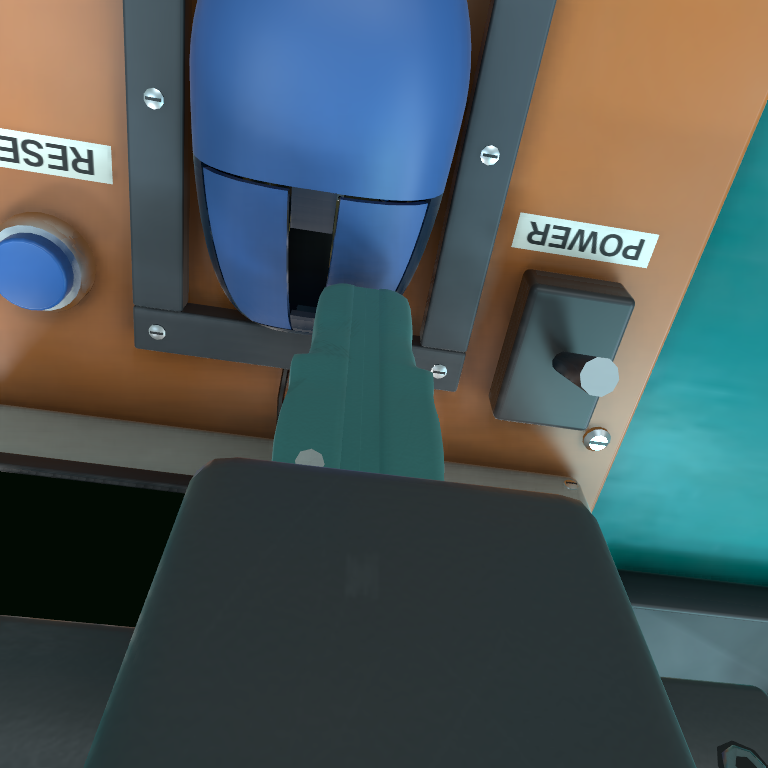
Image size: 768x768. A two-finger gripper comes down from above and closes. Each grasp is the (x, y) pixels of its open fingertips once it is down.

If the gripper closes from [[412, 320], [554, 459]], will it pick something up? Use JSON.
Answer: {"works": false, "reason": "slips"}

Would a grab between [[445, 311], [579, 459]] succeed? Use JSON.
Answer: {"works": false, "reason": "slips"}

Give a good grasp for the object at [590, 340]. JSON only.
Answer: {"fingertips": [[470, 345], [645, 370]]}

